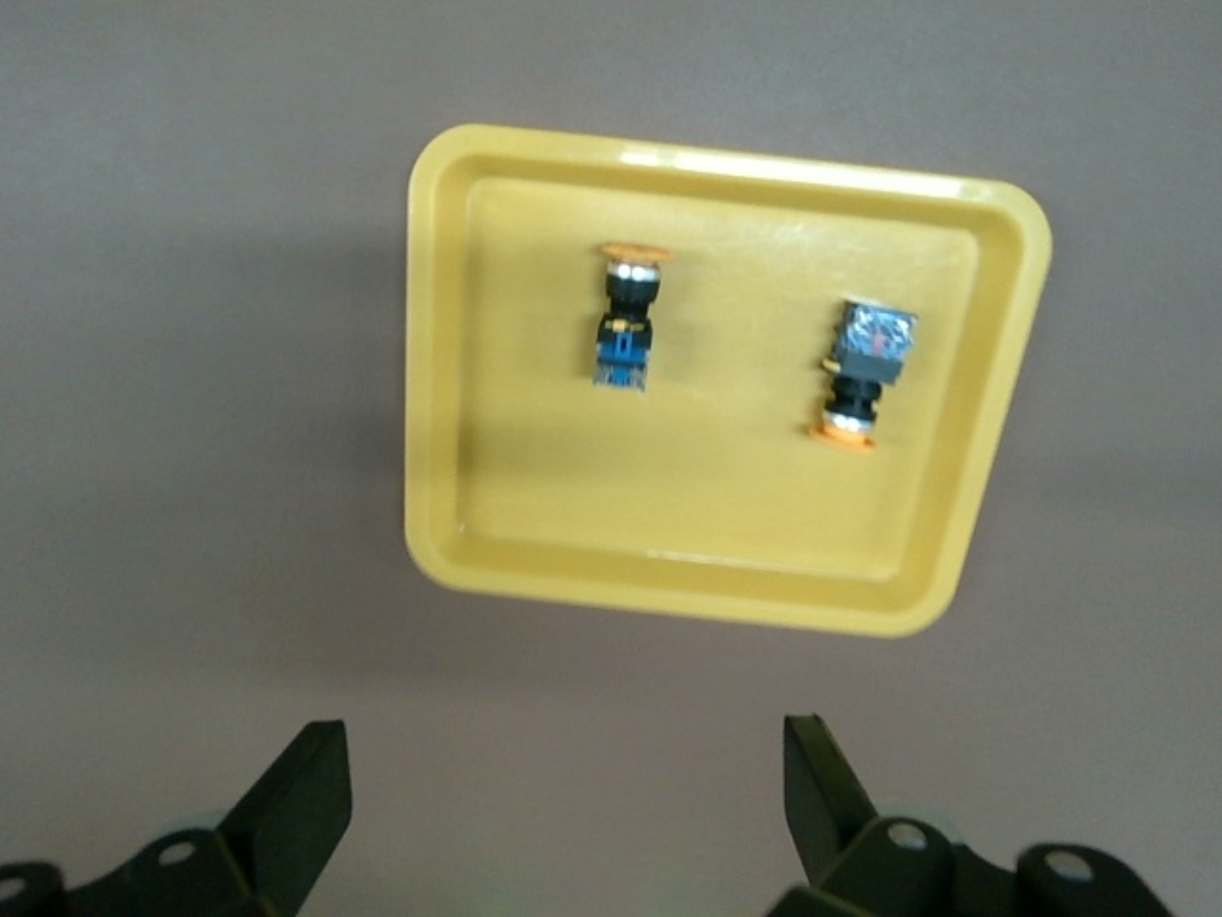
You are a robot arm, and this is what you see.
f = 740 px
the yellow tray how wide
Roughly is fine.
The physical width of the yellow tray comes out to 33 centimetres.

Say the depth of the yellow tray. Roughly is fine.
The z-distance from the camera to the yellow tray is 46 centimetres.

